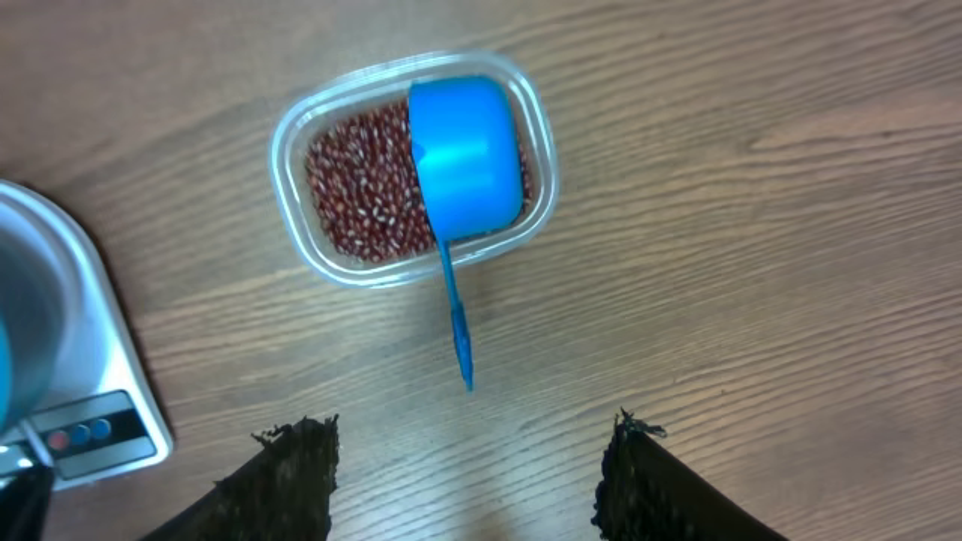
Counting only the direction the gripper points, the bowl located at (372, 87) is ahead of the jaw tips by 22.2 centimetres.
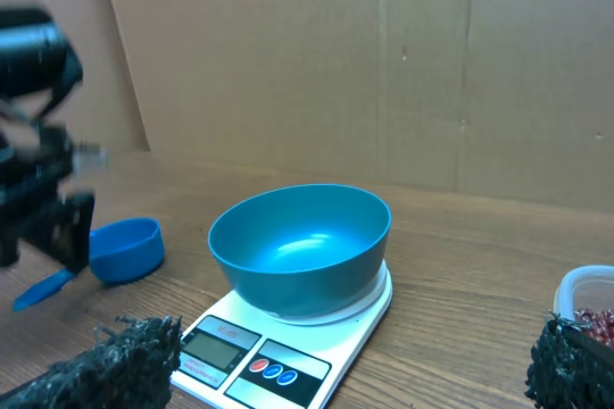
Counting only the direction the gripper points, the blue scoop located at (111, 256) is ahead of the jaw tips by 27.7 centimetres.
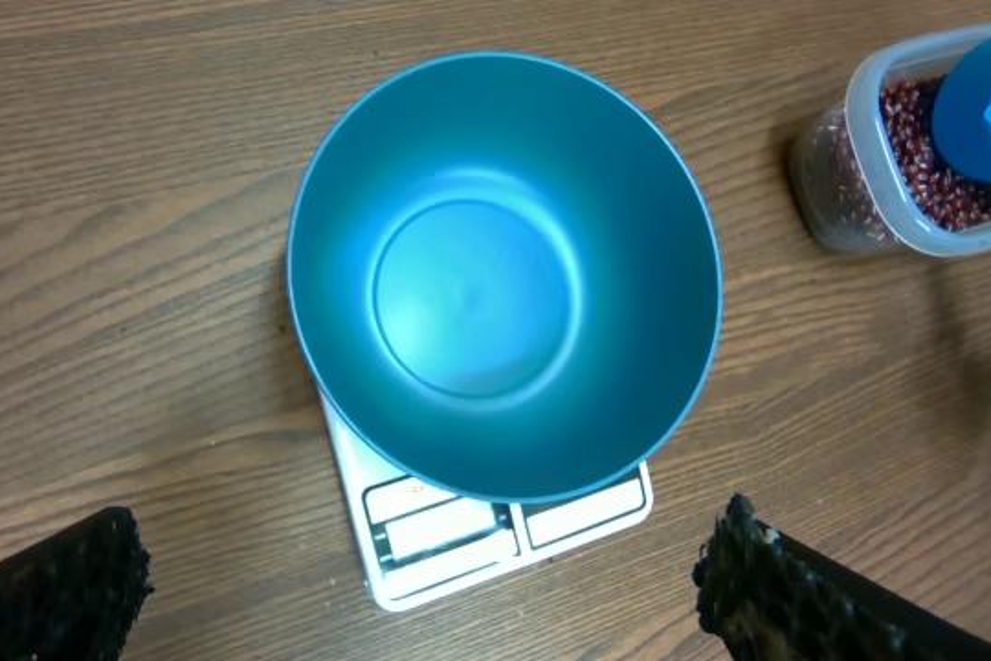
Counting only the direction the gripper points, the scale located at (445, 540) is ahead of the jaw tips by 13.9 centimetres.
